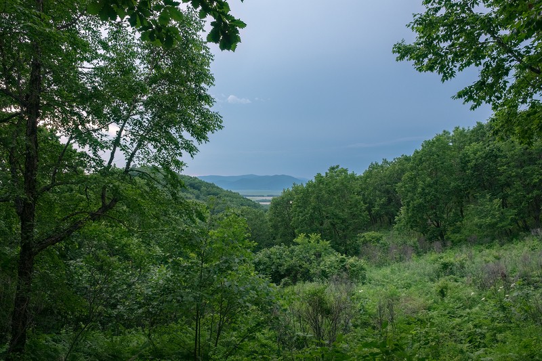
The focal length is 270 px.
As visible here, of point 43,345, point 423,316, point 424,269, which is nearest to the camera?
point 43,345

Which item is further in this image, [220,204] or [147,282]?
[147,282]

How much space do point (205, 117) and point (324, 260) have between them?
41.8 feet

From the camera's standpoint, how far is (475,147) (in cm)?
2519

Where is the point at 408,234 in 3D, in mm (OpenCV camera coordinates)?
(13184, 5118, 26078)

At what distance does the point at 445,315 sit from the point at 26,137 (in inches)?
378

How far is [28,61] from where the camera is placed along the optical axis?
192 inches

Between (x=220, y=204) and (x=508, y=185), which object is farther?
(x=508, y=185)

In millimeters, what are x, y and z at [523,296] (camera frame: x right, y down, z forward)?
(5729, 2630, 6191)

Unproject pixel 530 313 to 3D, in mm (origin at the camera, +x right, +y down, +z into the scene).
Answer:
(5154, 2634, 5410)

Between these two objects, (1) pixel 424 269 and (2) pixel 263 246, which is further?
(2) pixel 263 246

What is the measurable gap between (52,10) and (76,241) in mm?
4630

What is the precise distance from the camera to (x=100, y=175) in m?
5.07

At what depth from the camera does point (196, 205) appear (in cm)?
674

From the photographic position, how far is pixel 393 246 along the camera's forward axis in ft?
76.8

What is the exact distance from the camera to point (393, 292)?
31.4 feet

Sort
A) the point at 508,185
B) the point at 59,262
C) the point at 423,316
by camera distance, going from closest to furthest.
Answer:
1. the point at 59,262
2. the point at 423,316
3. the point at 508,185

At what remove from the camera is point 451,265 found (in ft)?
40.0

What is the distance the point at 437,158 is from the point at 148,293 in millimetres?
24784

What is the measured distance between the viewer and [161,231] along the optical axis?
542 cm

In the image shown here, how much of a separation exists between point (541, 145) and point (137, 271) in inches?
1027

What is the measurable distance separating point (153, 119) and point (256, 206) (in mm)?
69459

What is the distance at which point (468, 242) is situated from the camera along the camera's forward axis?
70.2 ft
